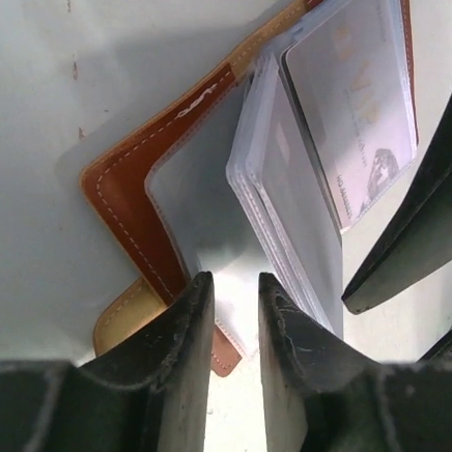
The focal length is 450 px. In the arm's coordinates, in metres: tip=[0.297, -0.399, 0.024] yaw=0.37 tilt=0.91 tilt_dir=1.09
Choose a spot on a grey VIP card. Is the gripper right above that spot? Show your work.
Grey VIP card: at (344, 64)
Spot straight below the gripper: (208, 269)
Gap right in the picture ≈ 0.061 m
Gap up in the picture ≈ 0.069 m
Picture right, in the arm's axes = (cos(yaw), sin(yaw)) = (cos(0.37), sin(0.37)) = (0.932, 0.362)
Picture up, in the arm's axes = (-sin(yaw), cos(yaw)) = (-0.362, 0.932)
Move = gap right × picture right + gap up × picture up = 0.061 × (0.932, 0.362) + 0.069 × (-0.362, 0.932) = (0.032, 0.086) m
New position = tip + move = (0.297, -0.399) + (0.032, 0.086) = (0.329, -0.313) m
Length of the move = √(0.032² + 0.086²) = 0.092 m
Lined up (within 0.02 m)? 0.092 ≥ 0.02, so no
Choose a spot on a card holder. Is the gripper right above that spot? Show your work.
Card holder: at (152, 187)
Spot straight below the gripper: (208, 269)
Gap right in the picture ≈ -0.024 m
Gap up in the picture ≈ 0.035 m
Picture right, in the arm's axes = (cos(yaw), sin(yaw)) = (cos(0.37), sin(0.37)) = (0.932, 0.362)
Picture up, in the arm's axes = (-sin(yaw), cos(yaw)) = (-0.362, 0.932)
Move = gap right × picture right + gap up × picture up = -0.024 × (0.932, 0.362) + 0.035 × (-0.362, 0.932) = (-0.035, 0.024) m
New position = tip + move = (0.297, -0.399) + (-0.035, 0.024) = (0.262, -0.375) m
Length of the move = √((-0.035)² + 0.024²) = 0.042 m
Lined up (within 0.02 m)? 0.042 ≥ 0.02, so no
